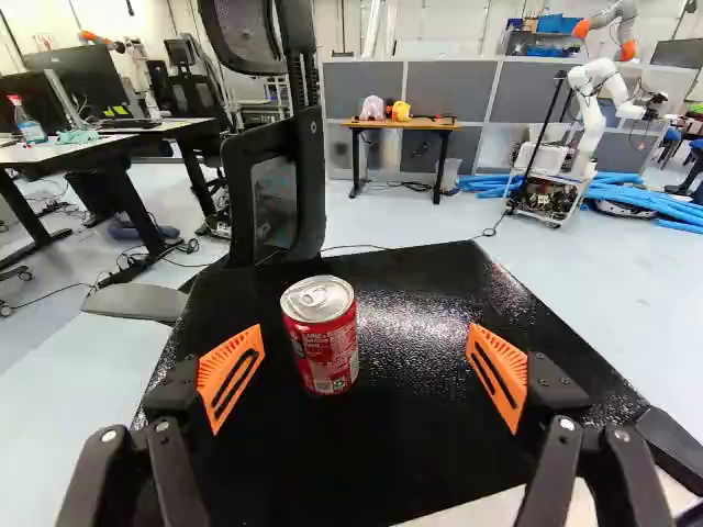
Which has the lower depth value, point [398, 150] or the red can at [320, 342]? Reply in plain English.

the red can at [320, 342]

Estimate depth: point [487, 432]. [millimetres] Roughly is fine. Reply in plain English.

Its depth is about 223 mm.

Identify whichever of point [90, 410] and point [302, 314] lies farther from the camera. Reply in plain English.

Looks like point [90, 410].

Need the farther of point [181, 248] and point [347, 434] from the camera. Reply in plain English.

The farther one is point [181, 248].

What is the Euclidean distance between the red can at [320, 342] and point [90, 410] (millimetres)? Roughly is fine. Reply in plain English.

Best guess: 1453 mm.

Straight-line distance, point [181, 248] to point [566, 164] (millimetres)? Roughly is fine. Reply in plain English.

Approximately 3185 mm.

